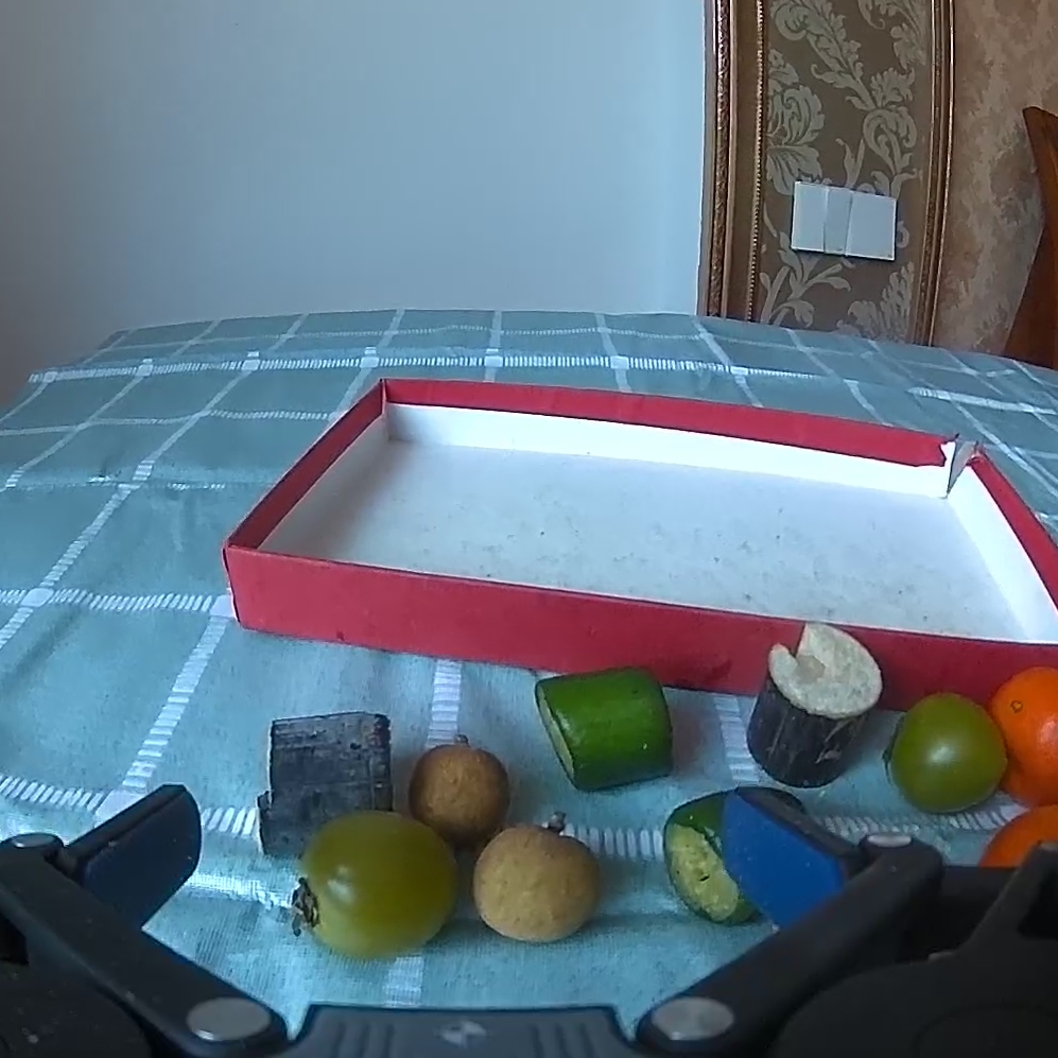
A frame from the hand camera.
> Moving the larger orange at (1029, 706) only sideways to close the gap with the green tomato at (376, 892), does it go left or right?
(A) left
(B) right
(A)
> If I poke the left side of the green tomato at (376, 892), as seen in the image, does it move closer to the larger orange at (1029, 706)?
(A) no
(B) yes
(B)
